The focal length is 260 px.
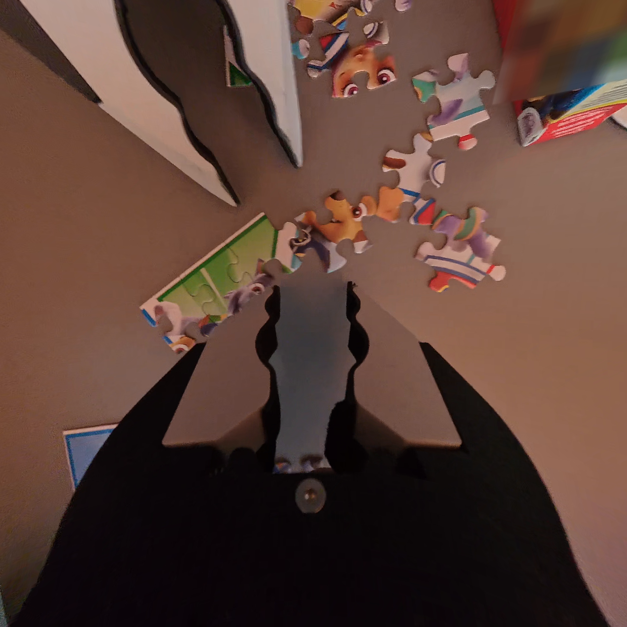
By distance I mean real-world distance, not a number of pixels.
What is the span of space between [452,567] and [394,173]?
172 mm

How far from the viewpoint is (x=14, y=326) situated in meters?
0.172

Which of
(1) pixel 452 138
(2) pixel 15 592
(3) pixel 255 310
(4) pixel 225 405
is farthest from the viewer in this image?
(2) pixel 15 592

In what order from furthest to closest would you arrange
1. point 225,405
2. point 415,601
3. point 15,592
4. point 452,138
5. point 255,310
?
point 15,592 → point 452,138 → point 255,310 → point 225,405 → point 415,601

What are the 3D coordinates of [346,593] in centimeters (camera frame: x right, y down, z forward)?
(0.5, 4.1, 3.9)

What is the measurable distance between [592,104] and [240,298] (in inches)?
7.93

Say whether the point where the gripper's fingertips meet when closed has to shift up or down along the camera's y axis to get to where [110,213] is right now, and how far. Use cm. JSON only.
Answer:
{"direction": "up", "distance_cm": 4.8}

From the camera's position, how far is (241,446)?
0.067 m

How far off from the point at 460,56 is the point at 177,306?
0.223 m

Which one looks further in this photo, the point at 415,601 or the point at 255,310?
the point at 255,310

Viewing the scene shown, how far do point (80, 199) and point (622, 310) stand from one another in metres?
0.336

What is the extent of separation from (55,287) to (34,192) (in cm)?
6.1

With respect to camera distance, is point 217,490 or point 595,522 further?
point 595,522

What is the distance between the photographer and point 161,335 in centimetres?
16.9

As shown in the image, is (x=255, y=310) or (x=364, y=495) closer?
(x=364, y=495)

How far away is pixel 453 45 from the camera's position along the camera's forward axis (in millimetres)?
151

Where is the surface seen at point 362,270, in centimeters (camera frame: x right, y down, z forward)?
(3.0, -2.7, 16.1)

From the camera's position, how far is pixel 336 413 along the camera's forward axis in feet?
0.545

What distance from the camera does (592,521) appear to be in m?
0.161

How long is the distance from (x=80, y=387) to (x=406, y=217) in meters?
0.235

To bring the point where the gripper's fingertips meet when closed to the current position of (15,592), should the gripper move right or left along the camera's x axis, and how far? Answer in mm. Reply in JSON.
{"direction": "left", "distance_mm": 207}

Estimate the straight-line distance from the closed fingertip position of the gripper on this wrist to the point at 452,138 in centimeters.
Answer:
11.9

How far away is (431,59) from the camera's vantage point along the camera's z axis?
0.153 metres

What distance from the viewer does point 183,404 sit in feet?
0.232

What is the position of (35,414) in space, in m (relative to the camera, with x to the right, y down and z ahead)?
(-0.185, 0.067, 0.175)

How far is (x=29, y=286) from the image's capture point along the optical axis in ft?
0.559

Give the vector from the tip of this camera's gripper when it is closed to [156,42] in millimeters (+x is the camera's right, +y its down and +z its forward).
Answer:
(-95, -148, 6)
